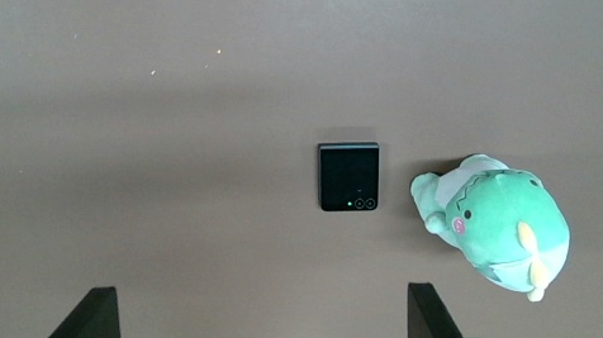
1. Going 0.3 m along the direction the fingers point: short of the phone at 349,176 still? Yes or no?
yes
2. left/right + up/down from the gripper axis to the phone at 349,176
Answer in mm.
right 78 mm / down 61 mm
